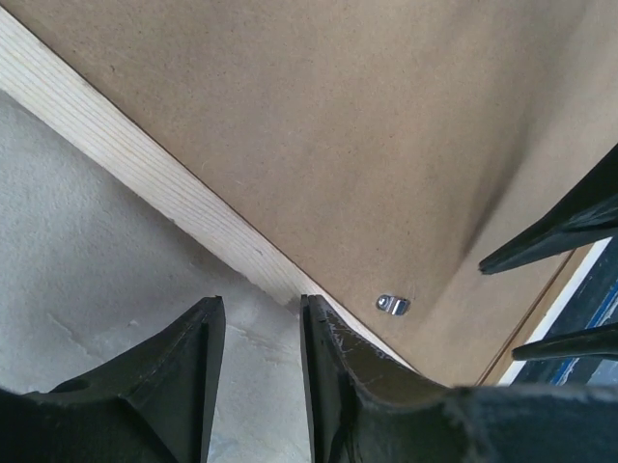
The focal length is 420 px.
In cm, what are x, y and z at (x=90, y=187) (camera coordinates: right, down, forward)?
(-6.7, -1.3, 12.2)

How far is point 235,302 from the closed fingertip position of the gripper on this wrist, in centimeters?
1.9

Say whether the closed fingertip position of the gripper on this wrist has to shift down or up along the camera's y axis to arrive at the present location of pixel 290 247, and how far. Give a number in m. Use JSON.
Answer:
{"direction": "up", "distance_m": 0.020}

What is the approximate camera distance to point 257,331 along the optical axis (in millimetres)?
171

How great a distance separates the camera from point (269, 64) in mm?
133

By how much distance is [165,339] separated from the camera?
0.10 metres

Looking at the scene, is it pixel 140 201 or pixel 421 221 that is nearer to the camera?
pixel 140 201

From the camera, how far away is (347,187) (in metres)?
0.17

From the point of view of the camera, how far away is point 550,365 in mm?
323

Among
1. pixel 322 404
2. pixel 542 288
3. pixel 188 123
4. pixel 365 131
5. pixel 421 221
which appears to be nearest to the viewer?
pixel 322 404

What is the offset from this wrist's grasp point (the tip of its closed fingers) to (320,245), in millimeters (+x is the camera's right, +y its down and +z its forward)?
(21, -21, 18)

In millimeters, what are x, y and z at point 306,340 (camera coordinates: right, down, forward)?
(-1, 35, 135)

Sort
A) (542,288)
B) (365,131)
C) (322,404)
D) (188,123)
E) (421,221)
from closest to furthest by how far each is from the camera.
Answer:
(322,404) → (188,123) → (365,131) → (421,221) → (542,288)

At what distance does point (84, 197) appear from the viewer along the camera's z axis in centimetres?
12.2

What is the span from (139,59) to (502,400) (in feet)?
0.41

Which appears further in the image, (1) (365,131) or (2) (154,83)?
(1) (365,131)

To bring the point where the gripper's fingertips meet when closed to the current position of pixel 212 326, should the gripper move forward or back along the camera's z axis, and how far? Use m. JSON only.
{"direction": "back", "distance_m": 0.027}

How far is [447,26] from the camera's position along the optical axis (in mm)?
175

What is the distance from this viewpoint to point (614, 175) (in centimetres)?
14.8

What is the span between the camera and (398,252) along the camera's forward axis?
0.19m

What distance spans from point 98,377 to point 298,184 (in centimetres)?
9.7

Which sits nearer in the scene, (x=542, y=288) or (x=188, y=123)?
(x=188, y=123)

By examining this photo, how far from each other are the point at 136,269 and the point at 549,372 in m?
0.32

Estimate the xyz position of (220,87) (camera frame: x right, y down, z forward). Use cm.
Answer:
(-2.8, -4.5, 12.9)

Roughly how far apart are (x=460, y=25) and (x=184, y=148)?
12.9cm

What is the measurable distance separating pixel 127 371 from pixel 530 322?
0.26 meters
